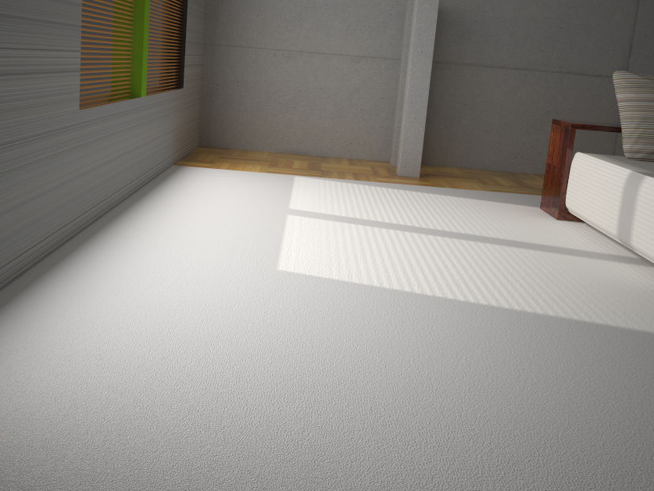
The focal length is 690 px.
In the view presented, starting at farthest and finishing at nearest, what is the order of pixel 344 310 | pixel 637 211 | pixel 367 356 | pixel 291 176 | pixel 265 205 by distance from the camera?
pixel 291 176 > pixel 265 205 > pixel 637 211 > pixel 344 310 > pixel 367 356

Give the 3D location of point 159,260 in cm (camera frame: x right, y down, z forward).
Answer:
(-81, 7, 334)

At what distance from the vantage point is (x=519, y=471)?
1.90m

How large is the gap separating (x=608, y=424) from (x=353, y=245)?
6.46ft

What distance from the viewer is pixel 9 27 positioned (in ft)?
8.38

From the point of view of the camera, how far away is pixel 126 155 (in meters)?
4.46

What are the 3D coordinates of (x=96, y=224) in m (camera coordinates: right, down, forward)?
(-1.30, -0.12, 3.87)

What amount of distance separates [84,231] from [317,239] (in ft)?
4.24

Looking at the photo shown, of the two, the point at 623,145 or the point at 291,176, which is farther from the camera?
the point at 291,176

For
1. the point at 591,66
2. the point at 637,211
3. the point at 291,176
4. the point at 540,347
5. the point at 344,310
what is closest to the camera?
the point at 540,347

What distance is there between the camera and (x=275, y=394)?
216 cm

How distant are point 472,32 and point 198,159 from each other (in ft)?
10.3

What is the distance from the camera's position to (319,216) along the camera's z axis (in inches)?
181

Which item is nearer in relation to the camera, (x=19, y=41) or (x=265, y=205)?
(x=19, y=41)

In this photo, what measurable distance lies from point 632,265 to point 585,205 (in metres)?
0.76

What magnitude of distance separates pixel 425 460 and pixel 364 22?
232 inches

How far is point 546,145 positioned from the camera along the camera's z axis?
7416 mm

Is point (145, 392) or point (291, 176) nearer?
point (145, 392)

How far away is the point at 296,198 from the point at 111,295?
239 cm

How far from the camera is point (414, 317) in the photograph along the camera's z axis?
2.92 meters

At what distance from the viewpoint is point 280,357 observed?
7.93 ft

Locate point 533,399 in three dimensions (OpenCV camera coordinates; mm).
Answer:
(661, 489, 2305)

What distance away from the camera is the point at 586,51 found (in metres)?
7.16
